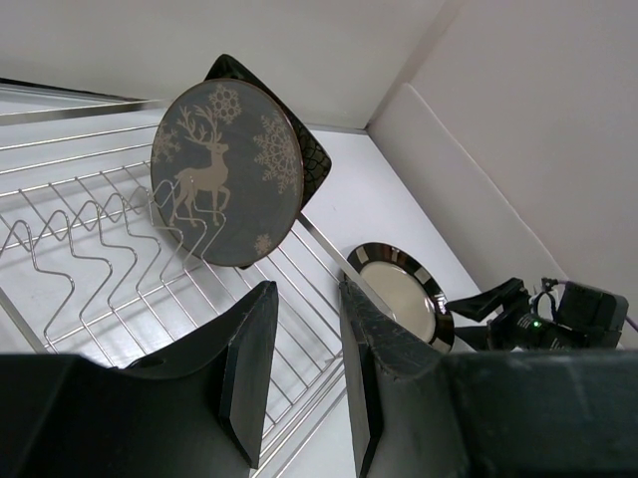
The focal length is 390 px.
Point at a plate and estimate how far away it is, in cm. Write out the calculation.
Position in the image: (226, 166)
Edge pixels: (226, 79), (226, 265)
Size in the image = 265 − 79 = 186 px
True size ≈ 20.8 cm
Depth = focal length × true size / size in the image = 390 × 20.8 / 186 = 43.6 cm
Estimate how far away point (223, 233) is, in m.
0.459
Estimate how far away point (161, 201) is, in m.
0.486
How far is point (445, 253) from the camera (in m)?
0.839
